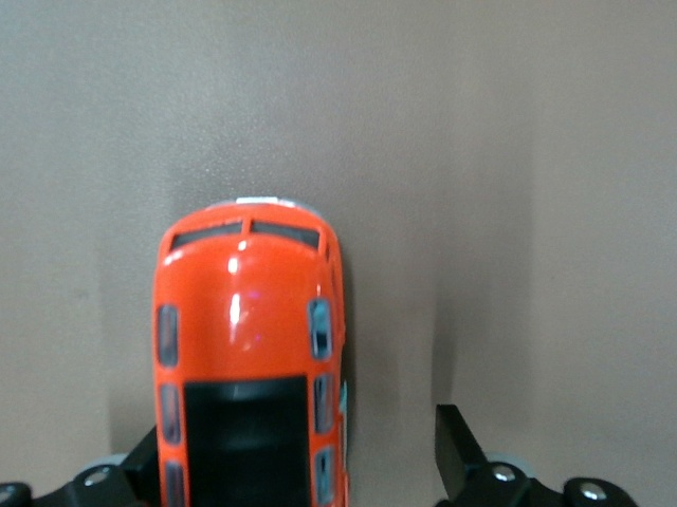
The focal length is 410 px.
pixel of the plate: can't see any plate
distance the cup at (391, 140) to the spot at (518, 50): not visible
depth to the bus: 0.105 meters
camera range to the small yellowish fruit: no small yellowish fruit visible
